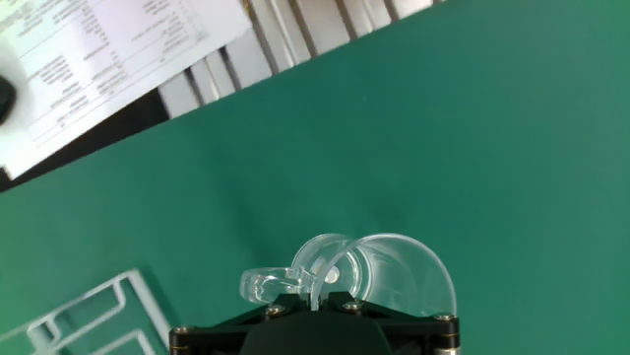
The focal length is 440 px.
Q1. Q: distance between the point at (121, 26) and the point at (94, 41) (centimeters)? Tell me briefly.
A1. Roughly 2.7 cm in a straight line.

Q2. How far into the scene is the point at (83, 81), counting from the camera (centimeters)? Tell me briefly.
A2. It's roughly 36.6 cm from the lens.

Q3. So how far away from us is the point at (87, 70) in this picture (centimeters)? Tell me briefly.
A3. Depth: 36.5 cm.

Q4. Taking depth into account, what's the distance between the point at (87, 70) and the point at (83, 81) (centimeters)? Tell me briefly.
A4. ~0.9 cm

Q5. What's the distance from my viewpoint to the point at (48, 15) (centimeters)? Tell me briefly.
A5. It's roughly 36.3 cm from the lens.

